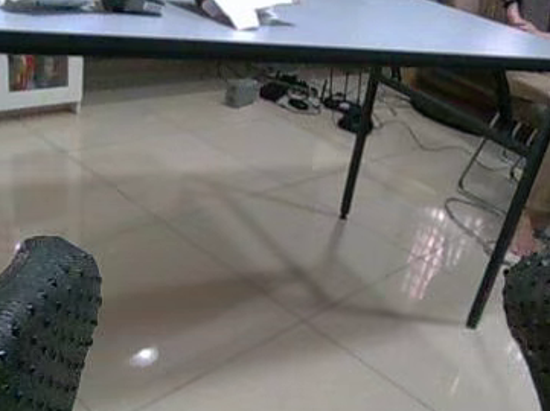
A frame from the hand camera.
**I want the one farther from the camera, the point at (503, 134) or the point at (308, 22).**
The point at (503, 134).

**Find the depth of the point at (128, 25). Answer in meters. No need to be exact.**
Around 0.8 meters.

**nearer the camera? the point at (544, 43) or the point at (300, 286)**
The point at (544, 43).

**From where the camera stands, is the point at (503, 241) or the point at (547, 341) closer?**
The point at (547, 341).

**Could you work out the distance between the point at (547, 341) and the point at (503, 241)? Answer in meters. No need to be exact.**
Around 1.4 meters.

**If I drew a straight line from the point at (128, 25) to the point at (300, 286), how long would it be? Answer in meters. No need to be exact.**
Around 0.9 meters.

